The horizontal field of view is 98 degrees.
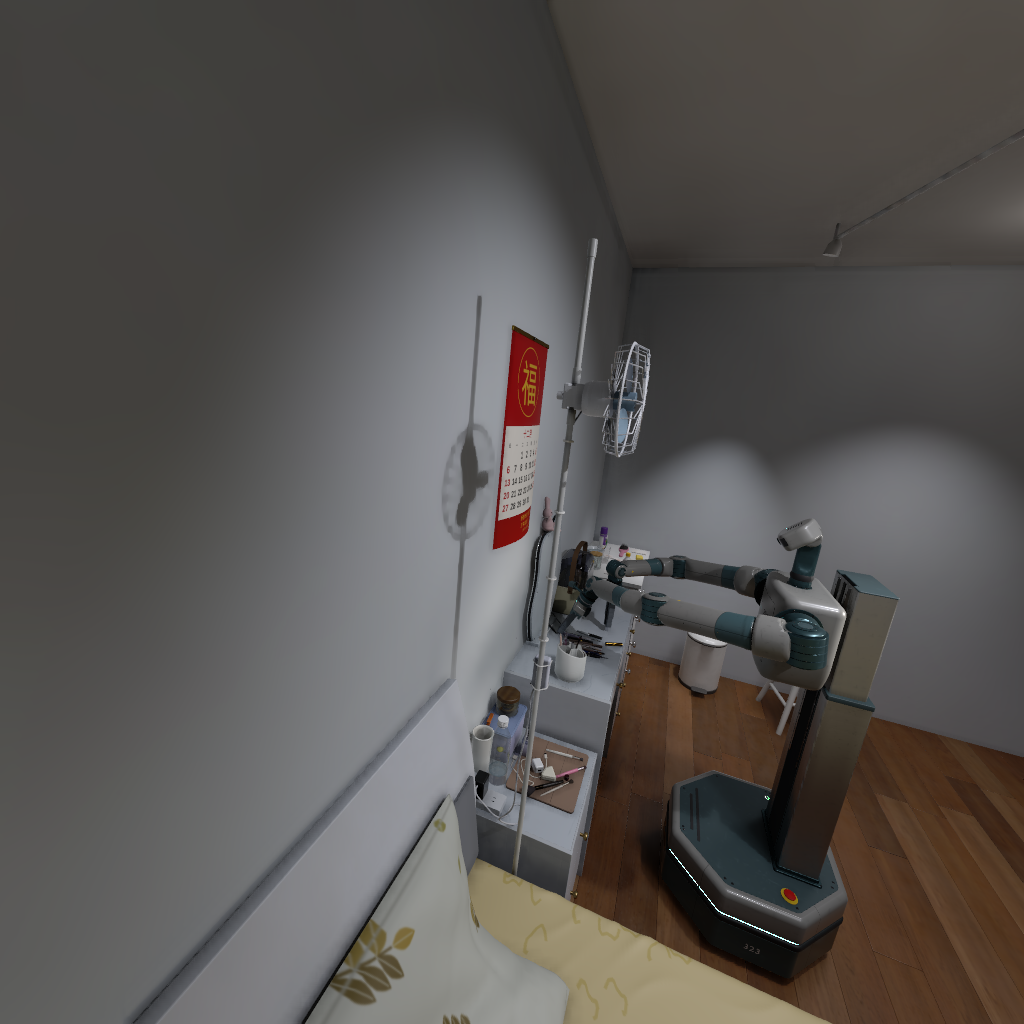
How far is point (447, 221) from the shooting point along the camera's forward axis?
79.9cm

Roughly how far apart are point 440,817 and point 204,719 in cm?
64.8

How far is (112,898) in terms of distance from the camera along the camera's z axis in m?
0.450

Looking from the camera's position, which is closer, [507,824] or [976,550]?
[507,824]

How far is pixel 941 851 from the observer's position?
1.914 meters

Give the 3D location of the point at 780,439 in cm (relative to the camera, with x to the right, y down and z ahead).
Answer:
(163.2, -44.1, 268.8)

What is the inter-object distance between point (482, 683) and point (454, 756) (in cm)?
35.7

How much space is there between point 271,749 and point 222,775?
0.073 meters

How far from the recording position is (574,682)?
158.4 cm

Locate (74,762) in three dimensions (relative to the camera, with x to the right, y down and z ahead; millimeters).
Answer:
(-394, 225, 398)

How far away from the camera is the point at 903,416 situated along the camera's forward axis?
8.071 feet

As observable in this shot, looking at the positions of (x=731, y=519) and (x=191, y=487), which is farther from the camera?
(x=731, y=519)

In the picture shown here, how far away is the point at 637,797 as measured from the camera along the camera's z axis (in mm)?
2034

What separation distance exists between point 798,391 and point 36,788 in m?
3.205

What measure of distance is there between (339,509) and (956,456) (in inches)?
126.61

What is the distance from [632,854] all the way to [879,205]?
2.771 metres

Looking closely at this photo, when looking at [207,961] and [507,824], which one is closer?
[207,961]

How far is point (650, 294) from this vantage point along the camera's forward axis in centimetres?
278.9

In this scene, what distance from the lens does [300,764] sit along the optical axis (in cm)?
68.1

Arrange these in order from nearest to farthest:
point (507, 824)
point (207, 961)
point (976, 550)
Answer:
point (207, 961)
point (507, 824)
point (976, 550)

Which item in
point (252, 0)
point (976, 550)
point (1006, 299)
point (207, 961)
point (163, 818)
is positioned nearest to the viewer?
point (252, 0)

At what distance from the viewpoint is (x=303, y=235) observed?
525 mm

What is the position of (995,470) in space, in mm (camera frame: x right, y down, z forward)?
(2586, -222, 2366)
